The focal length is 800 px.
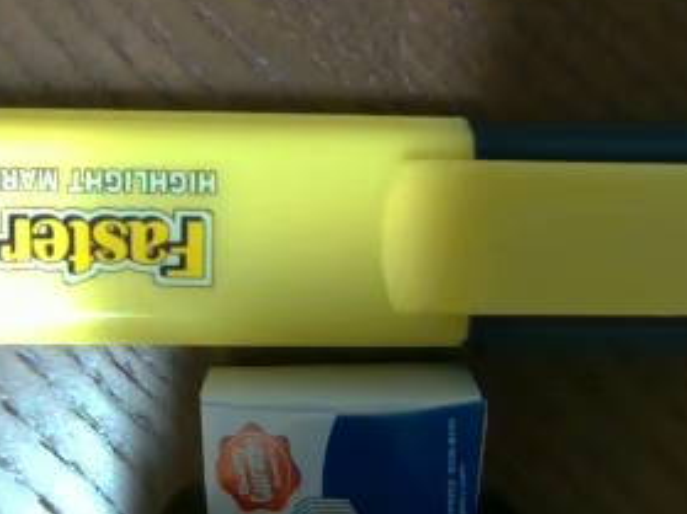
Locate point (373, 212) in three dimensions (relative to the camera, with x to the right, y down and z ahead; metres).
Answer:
(0.003, -0.004, 0.081)

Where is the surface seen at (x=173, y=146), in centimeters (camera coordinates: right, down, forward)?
(-1.7, -1.1, 8.0)

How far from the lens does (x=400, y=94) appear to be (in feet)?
0.31

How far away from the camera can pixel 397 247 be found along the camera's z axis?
3.17 inches

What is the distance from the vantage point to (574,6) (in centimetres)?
9.3

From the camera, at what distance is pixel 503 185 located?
79mm

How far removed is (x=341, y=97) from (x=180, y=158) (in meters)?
0.02

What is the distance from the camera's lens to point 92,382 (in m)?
0.10

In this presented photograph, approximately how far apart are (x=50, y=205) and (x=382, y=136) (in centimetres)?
3.4

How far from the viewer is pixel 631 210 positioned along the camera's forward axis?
7.9cm

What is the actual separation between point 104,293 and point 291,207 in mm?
21

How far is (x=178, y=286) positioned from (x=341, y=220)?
0.02m

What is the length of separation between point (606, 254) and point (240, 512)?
4.5 cm

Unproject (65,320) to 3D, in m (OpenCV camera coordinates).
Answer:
(-0.029, 0.007, 0.083)

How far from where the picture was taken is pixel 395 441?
0.263 feet

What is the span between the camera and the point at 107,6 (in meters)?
0.09

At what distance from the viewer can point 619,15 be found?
9.3 cm

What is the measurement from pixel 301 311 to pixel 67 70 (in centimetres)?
4.0
